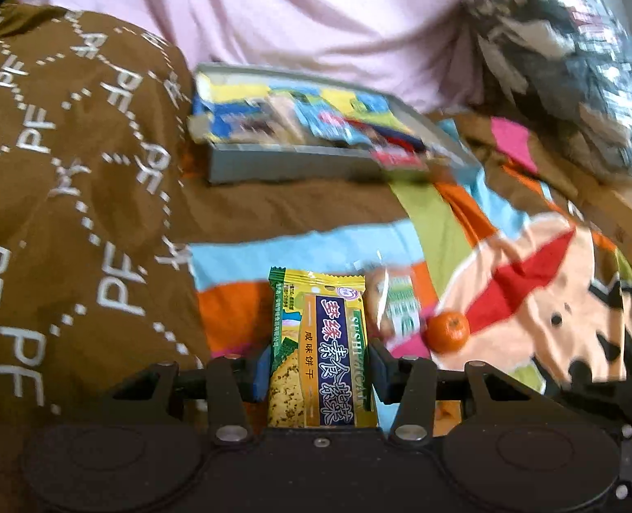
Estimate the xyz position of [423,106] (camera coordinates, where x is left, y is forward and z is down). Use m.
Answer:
(-0.207, 0.521, -0.296)

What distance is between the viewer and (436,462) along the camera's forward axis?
46 millimetres

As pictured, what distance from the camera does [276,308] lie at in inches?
5.91

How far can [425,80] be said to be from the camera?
0.507 meters

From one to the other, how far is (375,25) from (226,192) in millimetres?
411

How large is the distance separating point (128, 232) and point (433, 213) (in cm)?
26.8

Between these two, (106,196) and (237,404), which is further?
(106,196)

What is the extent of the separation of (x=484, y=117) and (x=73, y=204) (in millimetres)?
533

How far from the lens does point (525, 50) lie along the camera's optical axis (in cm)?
34.9

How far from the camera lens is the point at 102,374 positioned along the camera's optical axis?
0.103 m

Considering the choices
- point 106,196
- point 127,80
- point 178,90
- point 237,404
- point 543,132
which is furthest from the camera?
point 543,132

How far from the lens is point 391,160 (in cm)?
26.4

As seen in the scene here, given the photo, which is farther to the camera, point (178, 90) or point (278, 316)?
point (178, 90)

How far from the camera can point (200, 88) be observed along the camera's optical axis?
1.088 ft

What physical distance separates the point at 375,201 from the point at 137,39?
271mm

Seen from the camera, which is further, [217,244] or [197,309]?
[217,244]

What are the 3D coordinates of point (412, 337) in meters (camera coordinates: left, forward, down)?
(-0.074, 0.220, 0.061)

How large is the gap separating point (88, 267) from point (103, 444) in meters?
0.108

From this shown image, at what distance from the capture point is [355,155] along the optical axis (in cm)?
26.2

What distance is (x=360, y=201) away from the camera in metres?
0.274

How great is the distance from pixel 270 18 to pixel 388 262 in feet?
1.276

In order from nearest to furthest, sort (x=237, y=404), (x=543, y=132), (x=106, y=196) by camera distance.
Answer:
(x=237, y=404) → (x=106, y=196) → (x=543, y=132)

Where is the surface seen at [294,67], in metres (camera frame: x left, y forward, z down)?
(0.033, 0.405, -0.291)
